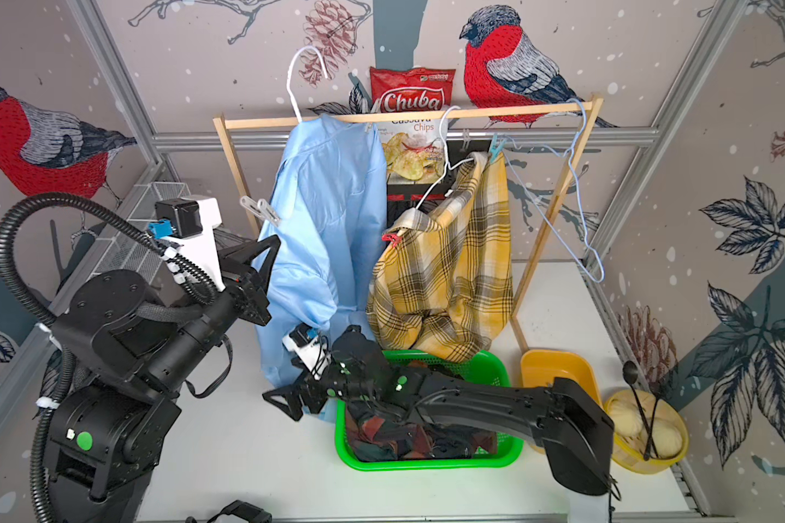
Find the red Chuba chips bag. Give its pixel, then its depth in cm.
(413, 89), 85.6 cm
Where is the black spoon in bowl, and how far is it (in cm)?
(630, 374), 89.9 cm
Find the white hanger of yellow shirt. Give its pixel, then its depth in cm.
(426, 197), 70.3 cm
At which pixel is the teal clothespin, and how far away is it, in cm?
(495, 150), 79.3 cm
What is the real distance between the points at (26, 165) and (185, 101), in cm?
36.4
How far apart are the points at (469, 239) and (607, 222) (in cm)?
49.4
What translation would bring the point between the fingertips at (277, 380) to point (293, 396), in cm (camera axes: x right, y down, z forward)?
5.0, 0.7, -8.9
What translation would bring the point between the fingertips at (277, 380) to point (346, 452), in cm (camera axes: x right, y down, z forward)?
12.1, 15.5, 5.8
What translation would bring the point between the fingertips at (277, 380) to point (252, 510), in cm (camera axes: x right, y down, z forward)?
-2.9, 20.9, -5.3
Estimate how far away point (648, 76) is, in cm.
87.7
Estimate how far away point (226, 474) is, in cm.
96.5
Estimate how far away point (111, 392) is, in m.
0.355
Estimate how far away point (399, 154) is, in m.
0.878
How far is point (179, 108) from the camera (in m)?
0.909
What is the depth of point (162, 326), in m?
0.337
